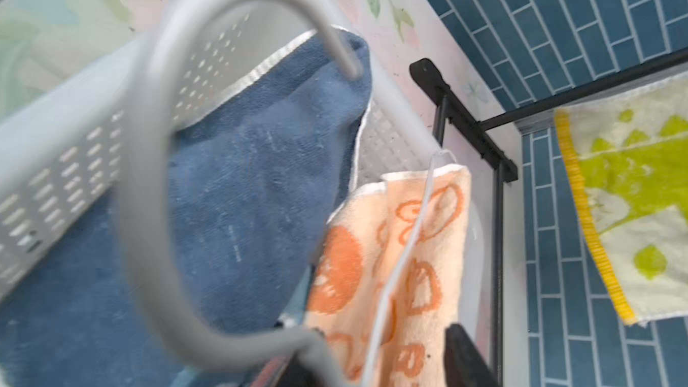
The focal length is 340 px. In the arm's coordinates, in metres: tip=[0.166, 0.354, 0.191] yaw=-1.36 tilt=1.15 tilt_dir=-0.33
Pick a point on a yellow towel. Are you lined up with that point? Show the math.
Yellow towel: at (376, 211)
Spot straight below the gripper: (155, 324)
Offset right in the image ≈ 0.080 m
Offset up in the image ≈ 0.063 m
Image right, in the arm's axes = (cos(yaw), sin(yaw)) = (cos(-1.36), sin(-1.36)) = (0.209, -0.978)
Image up, in the arm's axes = (-sin(yaw), cos(yaw)) = (0.978, 0.209)
Move = offset right × image right + offset up × image up = 0.080 × (0.209, -0.978) + 0.063 × (0.978, 0.209) = (0.078, -0.065) m
Target = tip + move = (0.166, 0.354) + (0.078, -0.065) = (0.244, 0.289) m
Length of the move = √(0.078² + (-0.065)²) = 0.102 m
Lined up (within 0.02 m)? 0.102 ≥ 0.02, so no
